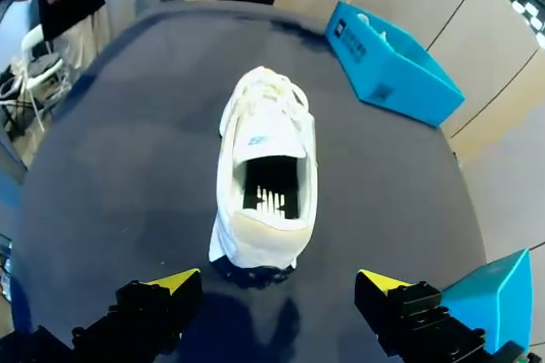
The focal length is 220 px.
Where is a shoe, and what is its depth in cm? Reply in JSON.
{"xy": [258, 132], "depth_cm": 18.1}
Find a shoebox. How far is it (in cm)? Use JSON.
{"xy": [394, 76], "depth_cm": 34.4}
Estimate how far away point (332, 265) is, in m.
0.25
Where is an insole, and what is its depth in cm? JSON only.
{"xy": [271, 194], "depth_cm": 22.5}
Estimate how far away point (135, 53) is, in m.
0.32
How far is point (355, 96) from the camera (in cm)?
41.6
